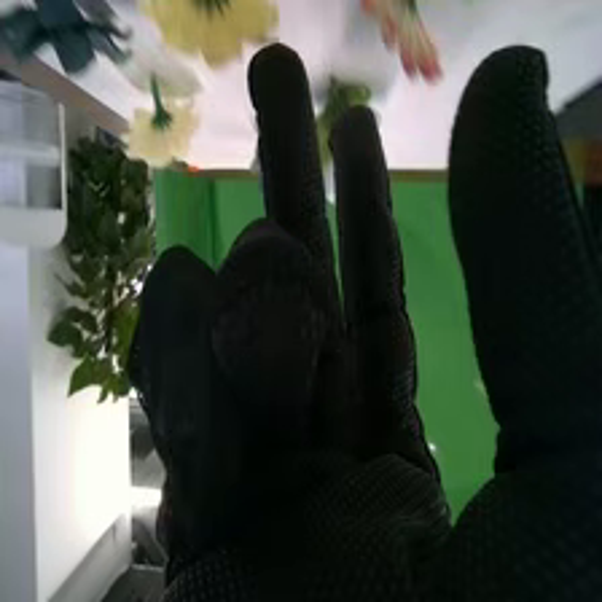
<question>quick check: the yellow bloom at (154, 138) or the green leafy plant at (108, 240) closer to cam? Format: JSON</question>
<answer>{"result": "yellow bloom"}</answer>
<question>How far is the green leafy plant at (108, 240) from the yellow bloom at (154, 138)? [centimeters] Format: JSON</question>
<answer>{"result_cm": 285.2}</answer>
